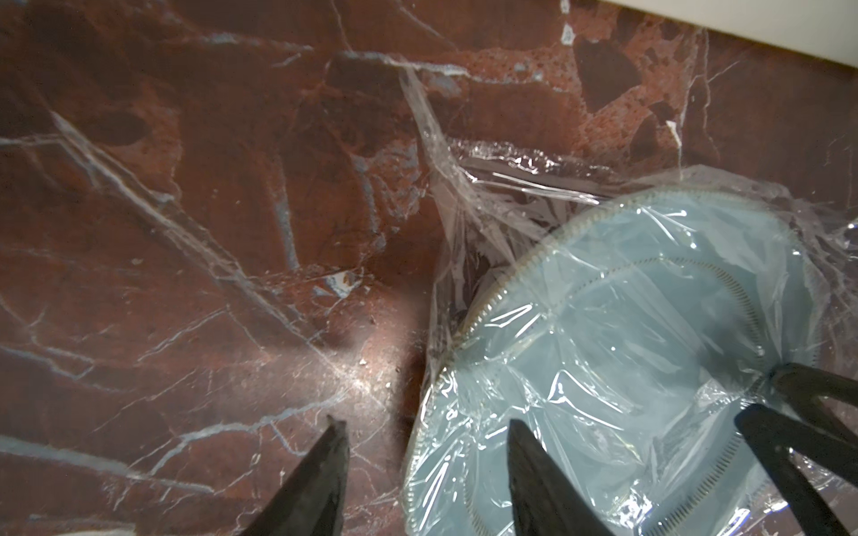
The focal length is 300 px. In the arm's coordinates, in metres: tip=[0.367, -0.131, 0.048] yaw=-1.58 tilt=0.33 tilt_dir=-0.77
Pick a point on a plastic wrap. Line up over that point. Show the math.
Plastic wrap: pixel (624, 300)
Spot straight below the gripper: (408, 371)
Gap right in the picture ≈ 0.094 m
Gap up in the picture ≈ 0.028 m
Picture right, in the arm's axes = (cos(yaw), sin(yaw)) = (cos(-1.58), sin(-1.58)) = (-0.009, -1.000)
Picture up, in the arm's axes = (-sin(yaw), cos(yaw)) = (1.000, -0.009)
Move = gap right * picture right + gap up * picture up = 0.094 * (-0.009, -1.000) + 0.028 * (1.000, -0.009) = (0.027, -0.094) m
New position = tip + move = (0.367, -0.131) + (0.027, -0.094) = (0.394, -0.225) m
Length of the move = sqrt(0.027^2 + (-0.094)^2) = 0.098 m
Lined up already (within 0.02 m)? 0.098 >= 0.02, so no
